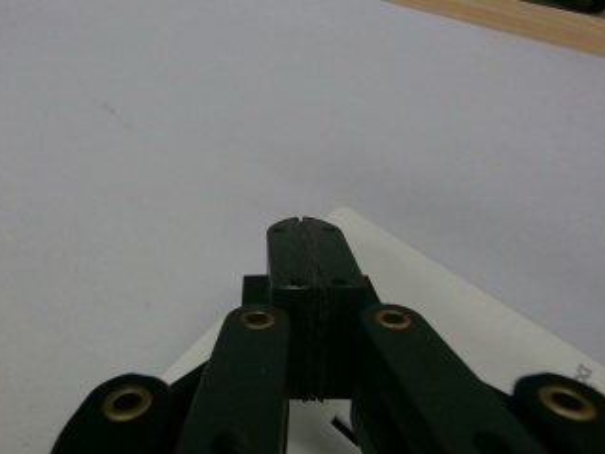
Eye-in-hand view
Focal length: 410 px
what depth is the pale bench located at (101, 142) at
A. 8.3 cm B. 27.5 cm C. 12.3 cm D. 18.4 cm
D
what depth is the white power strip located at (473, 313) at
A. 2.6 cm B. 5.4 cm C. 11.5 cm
C
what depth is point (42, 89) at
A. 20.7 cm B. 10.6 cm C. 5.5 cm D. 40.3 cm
A
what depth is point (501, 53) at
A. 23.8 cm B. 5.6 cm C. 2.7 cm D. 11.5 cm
A
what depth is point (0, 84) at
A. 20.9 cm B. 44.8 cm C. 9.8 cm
A
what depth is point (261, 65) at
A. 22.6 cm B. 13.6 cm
A
